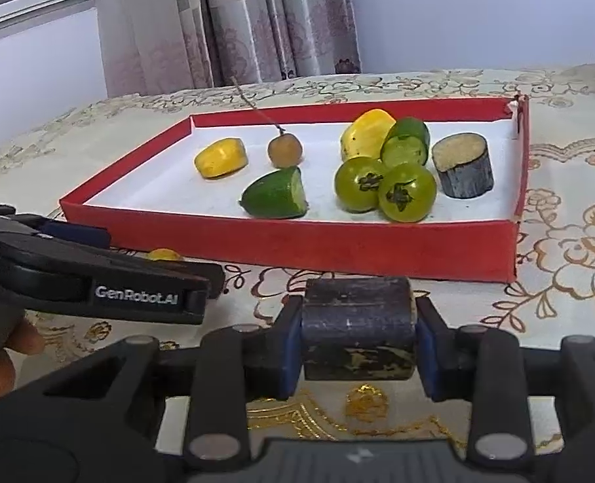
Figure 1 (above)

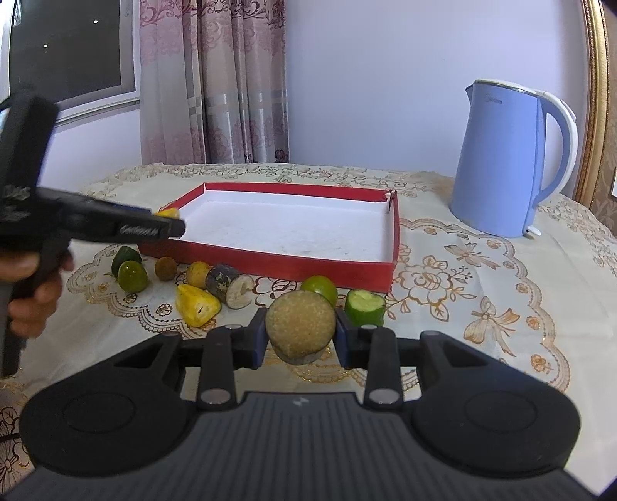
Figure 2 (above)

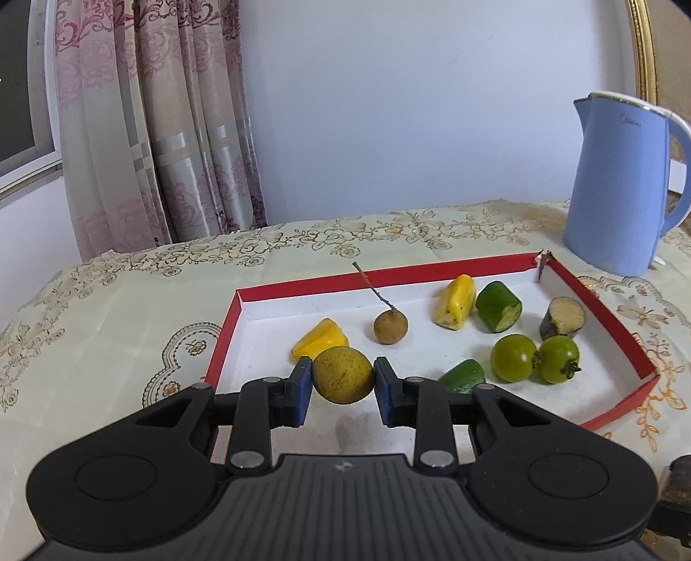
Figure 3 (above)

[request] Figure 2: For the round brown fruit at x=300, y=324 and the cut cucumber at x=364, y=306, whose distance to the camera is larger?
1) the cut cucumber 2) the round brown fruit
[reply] 1
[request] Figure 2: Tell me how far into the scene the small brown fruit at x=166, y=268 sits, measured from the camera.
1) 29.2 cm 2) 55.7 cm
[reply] 1
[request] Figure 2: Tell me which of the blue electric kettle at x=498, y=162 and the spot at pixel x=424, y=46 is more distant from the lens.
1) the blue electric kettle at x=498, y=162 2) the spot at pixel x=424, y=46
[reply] 2
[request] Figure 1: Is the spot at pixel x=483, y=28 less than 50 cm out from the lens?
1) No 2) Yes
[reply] 1
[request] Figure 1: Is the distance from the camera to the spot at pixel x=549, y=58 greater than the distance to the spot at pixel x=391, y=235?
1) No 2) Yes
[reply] 2
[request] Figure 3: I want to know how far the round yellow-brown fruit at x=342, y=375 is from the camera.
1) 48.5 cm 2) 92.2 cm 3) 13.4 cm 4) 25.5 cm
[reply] 3
